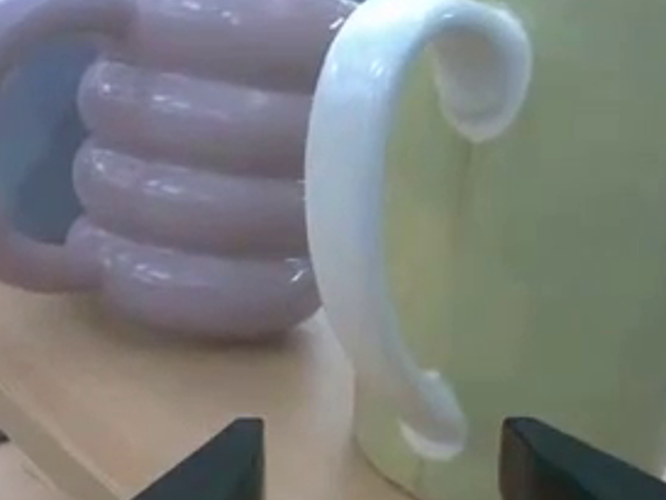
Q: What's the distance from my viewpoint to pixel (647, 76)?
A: 0.135 m
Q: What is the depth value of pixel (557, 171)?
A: 0.142 m
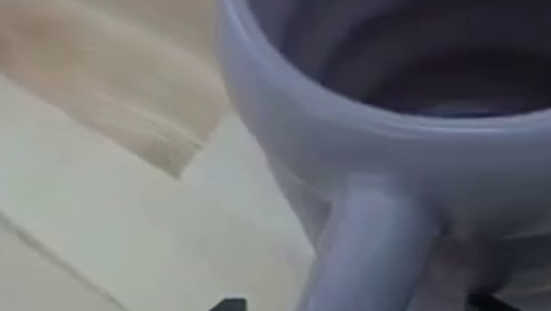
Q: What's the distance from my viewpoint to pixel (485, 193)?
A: 0.077 m
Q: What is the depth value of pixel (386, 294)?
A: 0.077 m
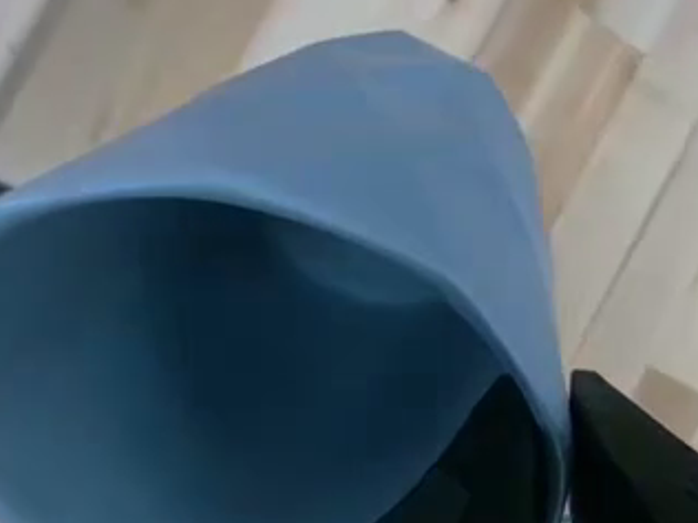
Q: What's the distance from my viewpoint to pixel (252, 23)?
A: 0.356 m
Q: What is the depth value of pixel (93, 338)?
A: 0.131 m
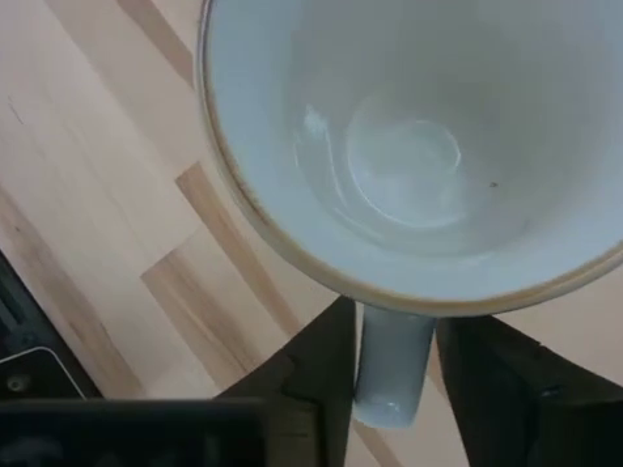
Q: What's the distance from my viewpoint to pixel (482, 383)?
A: 0.072 m
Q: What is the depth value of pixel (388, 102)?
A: 0.118 m
